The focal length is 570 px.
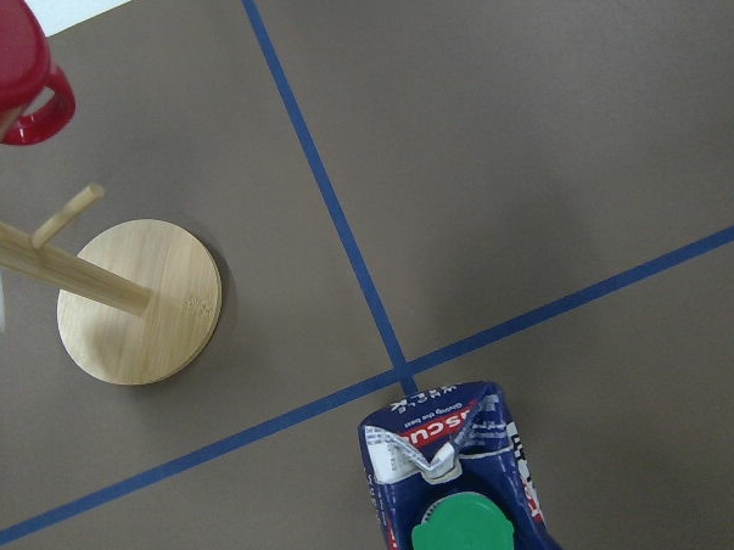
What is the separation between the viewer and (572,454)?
381 mm

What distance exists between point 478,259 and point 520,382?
0.093 metres

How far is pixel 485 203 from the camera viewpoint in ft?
1.411

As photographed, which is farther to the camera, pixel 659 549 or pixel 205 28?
pixel 205 28

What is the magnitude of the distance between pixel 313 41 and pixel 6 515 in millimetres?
439

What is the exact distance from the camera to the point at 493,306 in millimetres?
411

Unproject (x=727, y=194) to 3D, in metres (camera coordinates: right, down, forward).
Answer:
(0.262, -0.059, 0.412)

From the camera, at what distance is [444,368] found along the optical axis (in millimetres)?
404

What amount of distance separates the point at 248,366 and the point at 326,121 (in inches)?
8.09

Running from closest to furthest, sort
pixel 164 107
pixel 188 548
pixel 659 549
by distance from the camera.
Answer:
pixel 659 549
pixel 188 548
pixel 164 107

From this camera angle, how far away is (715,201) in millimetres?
411

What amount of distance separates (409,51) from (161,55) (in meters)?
0.216

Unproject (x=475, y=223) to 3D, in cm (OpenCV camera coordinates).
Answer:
(8.2, -3.9, 42.7)

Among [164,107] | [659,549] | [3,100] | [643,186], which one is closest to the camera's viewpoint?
[3,100]

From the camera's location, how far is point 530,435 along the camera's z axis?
38.7cm

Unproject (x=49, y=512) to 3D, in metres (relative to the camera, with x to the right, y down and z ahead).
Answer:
(-0.232, 0.174, 0.409)

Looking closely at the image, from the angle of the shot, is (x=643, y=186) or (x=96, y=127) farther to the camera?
(x=96, y=127)

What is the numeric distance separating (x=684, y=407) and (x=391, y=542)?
0.871 ft

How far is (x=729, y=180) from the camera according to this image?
16.29 inches

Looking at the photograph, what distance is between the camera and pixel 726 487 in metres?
0.366

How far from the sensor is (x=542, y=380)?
395 millimetres

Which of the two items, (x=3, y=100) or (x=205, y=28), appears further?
(x=205, y=28)

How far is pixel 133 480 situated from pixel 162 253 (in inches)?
6.61
